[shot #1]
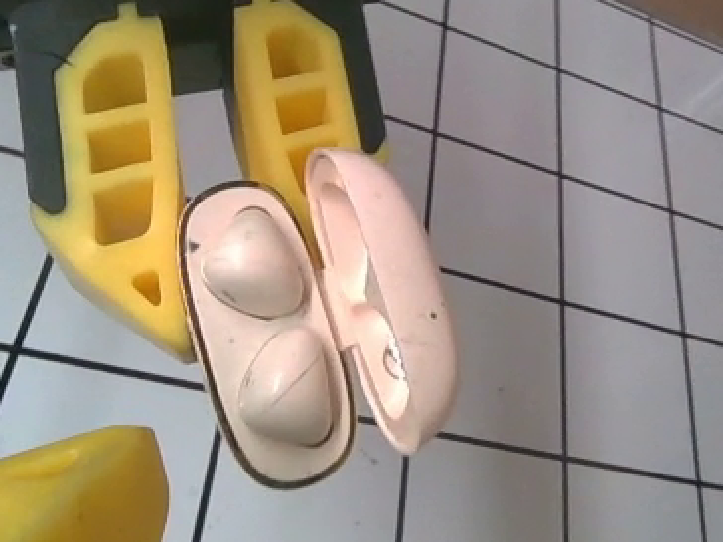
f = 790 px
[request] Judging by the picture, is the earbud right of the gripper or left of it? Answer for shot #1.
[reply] left
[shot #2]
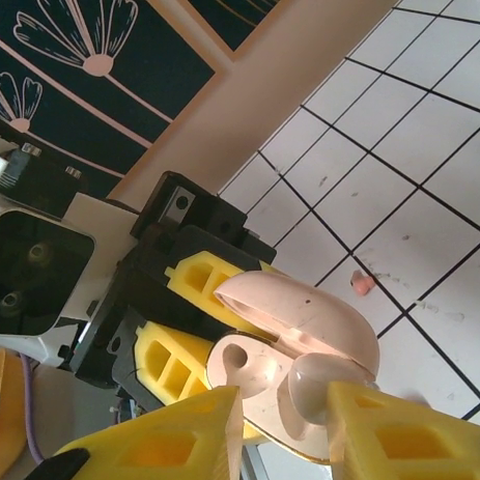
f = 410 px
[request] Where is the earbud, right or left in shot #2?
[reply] right
